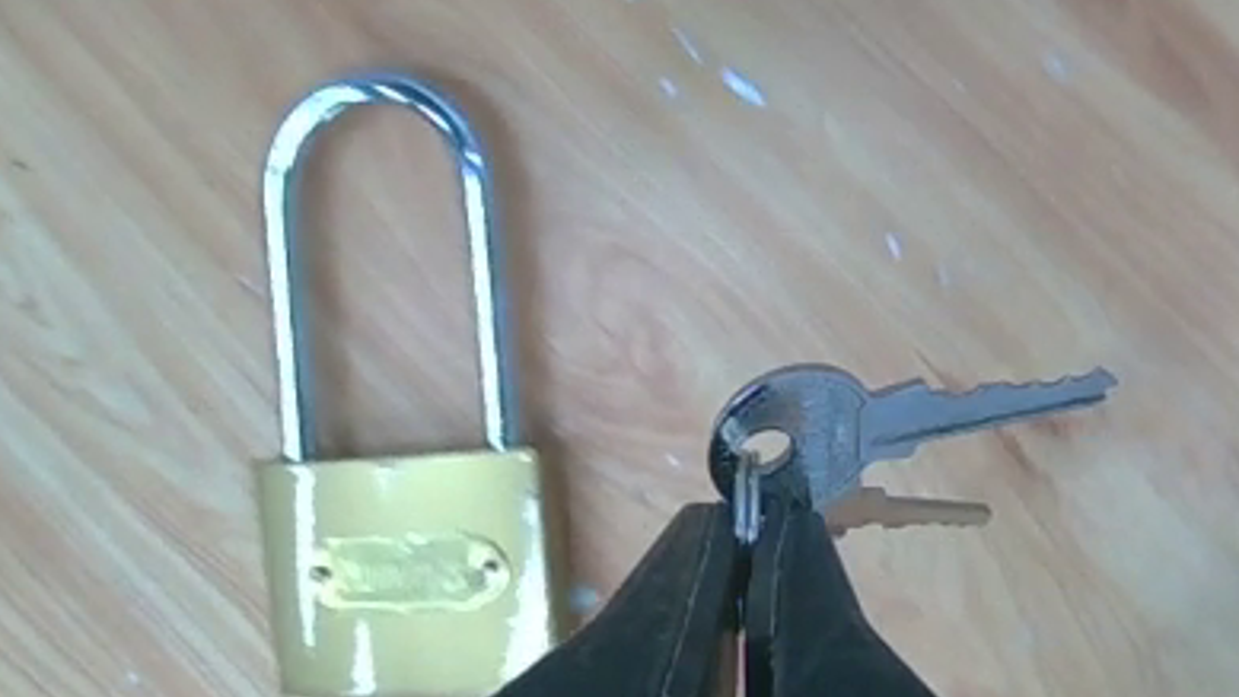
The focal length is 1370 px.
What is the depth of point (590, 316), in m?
0.251
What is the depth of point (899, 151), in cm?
23.7
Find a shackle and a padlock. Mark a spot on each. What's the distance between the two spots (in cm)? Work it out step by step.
Shackle: at (345, 97), depth ≈ 25.2 cm
Padlock: at (399, 536), depth ≈ 24.6 cm
Offset in the image plane ≈ 8.1 cm
Depth offset = 25.2 − 24.6 = 0.6 cm
Total distance = √(offset in the image plane² + depth offset²) = √(8.1² + 0.6²) = 8.1 cm
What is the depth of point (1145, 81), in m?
0.228
